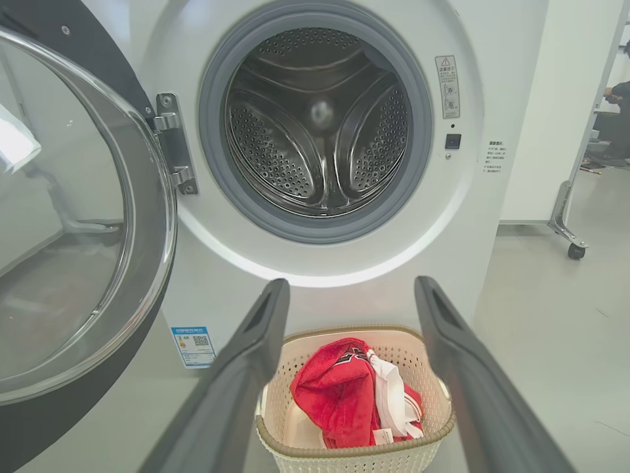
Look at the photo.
For the surface at 581,445 and the surface at 161,45, which is farther from the camera?
the surface at 581,445

Farther one, the surface at 525,41 or the surface at 415,246?
the surface at 415,246

Tell me: the surface at 525,27 or the surface at 503,180, which is nearer the camera?
the surface at 525,27

How long would a straight line from the surface at 525,41 to the surface at 581,445 be? In mm, please.
712 mm

Could you estimate how far the surface at 483,238 is from the camera? In mm, please.
502 mm

